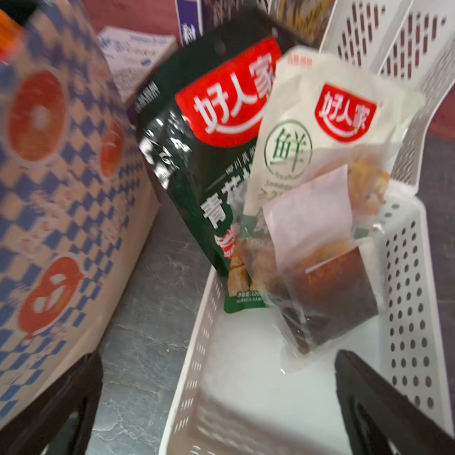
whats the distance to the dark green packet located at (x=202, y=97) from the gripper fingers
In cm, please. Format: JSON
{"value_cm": 17}
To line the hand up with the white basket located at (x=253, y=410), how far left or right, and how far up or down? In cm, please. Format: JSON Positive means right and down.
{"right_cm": 4, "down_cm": 20}
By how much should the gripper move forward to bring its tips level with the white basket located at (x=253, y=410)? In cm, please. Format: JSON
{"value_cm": 10}
